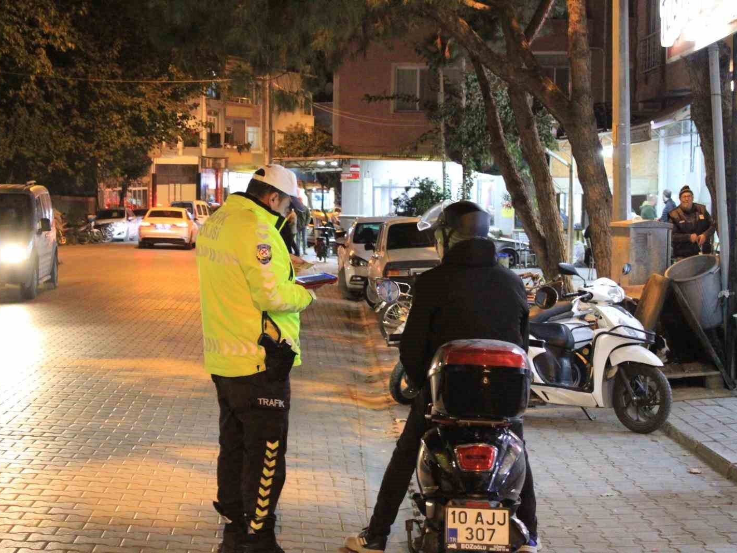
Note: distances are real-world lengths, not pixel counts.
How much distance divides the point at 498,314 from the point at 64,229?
127 feet

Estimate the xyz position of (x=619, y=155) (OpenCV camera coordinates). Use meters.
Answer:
(2.90, -1.39, 11.87)

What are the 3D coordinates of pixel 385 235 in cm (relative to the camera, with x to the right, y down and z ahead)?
(31, -78, 1939)

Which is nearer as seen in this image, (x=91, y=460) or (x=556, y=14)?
(x=91, y=460)

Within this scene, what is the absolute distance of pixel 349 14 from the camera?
15849 mm

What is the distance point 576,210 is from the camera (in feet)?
103

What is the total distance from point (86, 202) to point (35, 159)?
13053 mm

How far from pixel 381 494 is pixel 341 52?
49.0 feet

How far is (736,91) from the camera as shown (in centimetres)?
983

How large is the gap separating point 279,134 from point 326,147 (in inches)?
816

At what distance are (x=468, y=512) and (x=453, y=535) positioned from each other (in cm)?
11

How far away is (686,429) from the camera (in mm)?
8567

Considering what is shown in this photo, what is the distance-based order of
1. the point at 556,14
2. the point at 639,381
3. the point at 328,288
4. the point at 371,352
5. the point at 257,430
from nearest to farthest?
the point at 257,430 → the point at 639,381 → the point at 371,352 → the point at 328,288 → the point at 556,14

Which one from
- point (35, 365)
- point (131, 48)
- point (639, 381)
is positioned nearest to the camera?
point (639, 381)

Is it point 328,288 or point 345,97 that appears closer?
point 328,288

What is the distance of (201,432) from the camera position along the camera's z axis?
8.47m

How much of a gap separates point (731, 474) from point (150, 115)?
3265 cm

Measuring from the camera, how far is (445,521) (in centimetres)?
437

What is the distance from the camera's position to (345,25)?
52.9ft

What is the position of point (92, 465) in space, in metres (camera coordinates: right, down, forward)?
(-1.94, 1.33, 7.16)

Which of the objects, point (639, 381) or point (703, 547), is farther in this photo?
point (639, 381)

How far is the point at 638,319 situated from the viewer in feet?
32.5

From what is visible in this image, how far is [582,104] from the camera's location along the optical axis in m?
13.8
